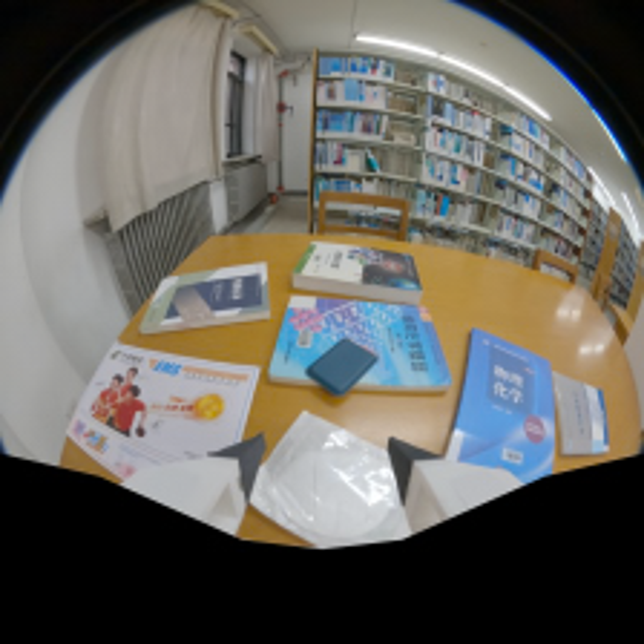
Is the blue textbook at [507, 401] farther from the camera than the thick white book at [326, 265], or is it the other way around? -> The thick white book
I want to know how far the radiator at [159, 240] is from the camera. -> 135.3 cm
